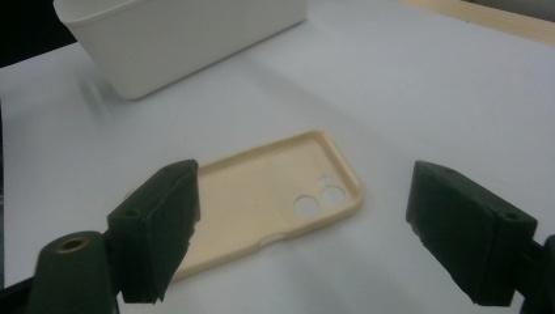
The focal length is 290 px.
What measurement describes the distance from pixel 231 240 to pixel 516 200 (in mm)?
191

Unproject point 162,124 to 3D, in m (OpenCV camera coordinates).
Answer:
(-0.114, -0.032, 0.285)

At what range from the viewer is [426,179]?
0.285ft

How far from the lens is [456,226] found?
0.248ft

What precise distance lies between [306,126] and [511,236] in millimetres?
200

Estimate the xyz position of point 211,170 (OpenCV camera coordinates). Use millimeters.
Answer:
(-54, 12, 235)

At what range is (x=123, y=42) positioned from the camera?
272mm

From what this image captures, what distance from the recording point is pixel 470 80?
0.267 metres

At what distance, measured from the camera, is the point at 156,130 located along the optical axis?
0.281 metres

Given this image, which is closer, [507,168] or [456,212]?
[456,212]

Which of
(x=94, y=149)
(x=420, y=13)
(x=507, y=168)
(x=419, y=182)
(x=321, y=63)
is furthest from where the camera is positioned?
(x=420, y=13)

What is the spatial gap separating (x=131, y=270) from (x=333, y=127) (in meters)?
0.210

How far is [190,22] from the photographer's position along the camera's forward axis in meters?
0.295

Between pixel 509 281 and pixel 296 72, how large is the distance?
0.275 meters

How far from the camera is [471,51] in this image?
0.296m

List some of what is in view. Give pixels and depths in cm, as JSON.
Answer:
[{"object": "beige case", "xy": [262, 196], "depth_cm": 21.4}, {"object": "white bin", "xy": [177, 33], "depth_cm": 29.4}]

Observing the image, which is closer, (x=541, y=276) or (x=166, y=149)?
(x=541, y=276)

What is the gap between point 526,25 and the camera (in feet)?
1.144
